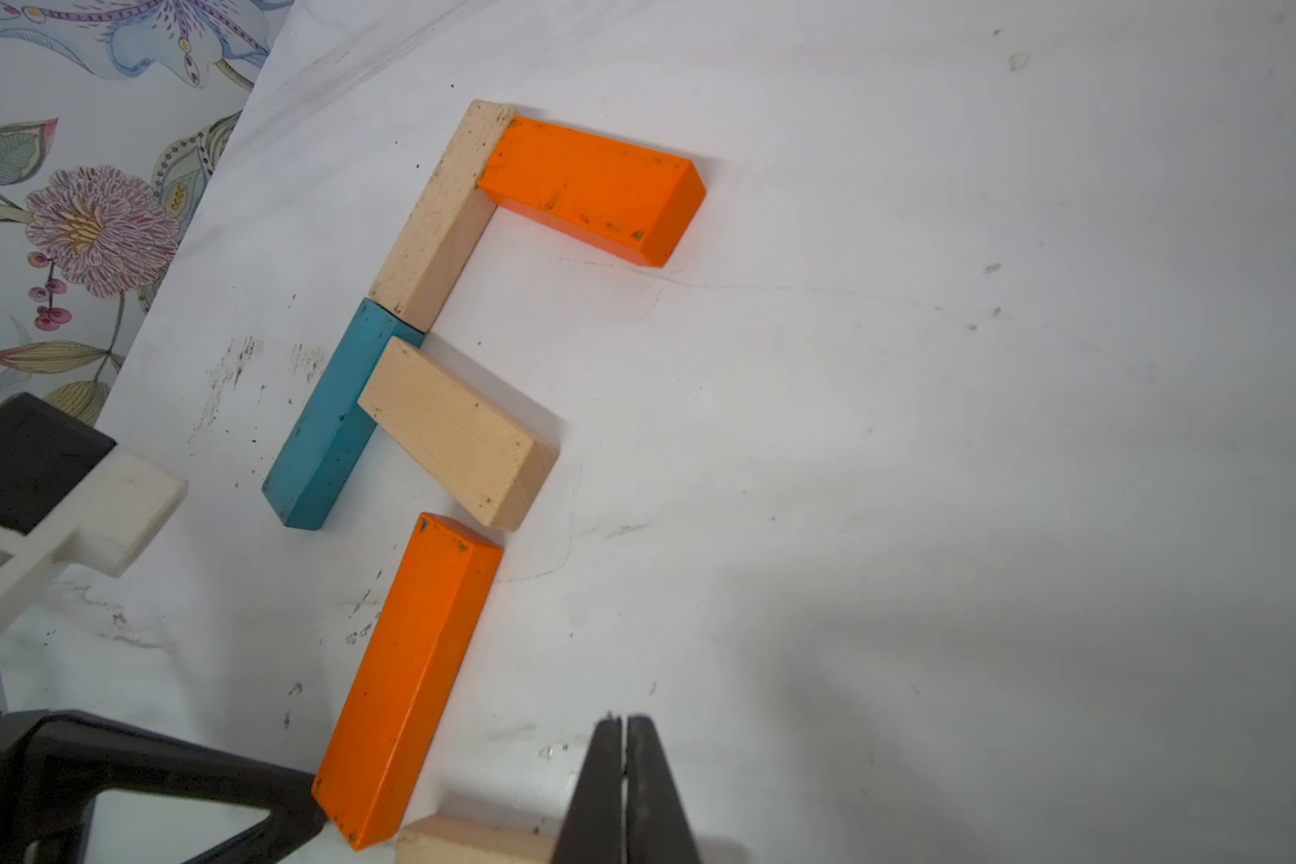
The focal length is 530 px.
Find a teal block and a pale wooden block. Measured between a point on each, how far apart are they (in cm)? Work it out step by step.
Teal block: at (334, 426), depth ≈ 20.8 cm
Pale wooden block: at (434, 243), depth ≈ 20.5 cm
Gap in the image plane ≈ 7.7 cm
Depth gap = 20.8 - 20.5 = 0.3 cm
Distance = √(gap in the image plane² + depth gap²) = √(7.7² + 0.3²) = 7.7 cm
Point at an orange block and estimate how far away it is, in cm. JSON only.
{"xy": [408, 669], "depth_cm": 15.8}
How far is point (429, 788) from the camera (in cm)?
16.0
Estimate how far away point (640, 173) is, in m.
0.16
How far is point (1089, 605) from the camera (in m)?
0.10
